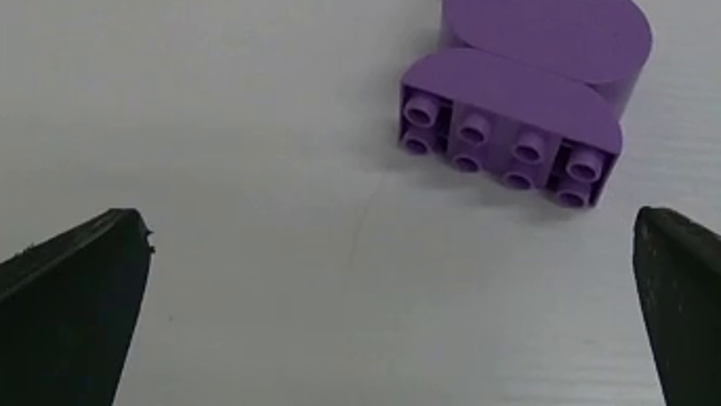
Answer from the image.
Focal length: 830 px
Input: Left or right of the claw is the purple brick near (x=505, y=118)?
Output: right
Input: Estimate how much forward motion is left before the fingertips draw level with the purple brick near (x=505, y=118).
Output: approximately 0.06 m
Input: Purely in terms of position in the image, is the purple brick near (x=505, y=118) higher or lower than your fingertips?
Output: higher
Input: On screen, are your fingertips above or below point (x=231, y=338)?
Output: above
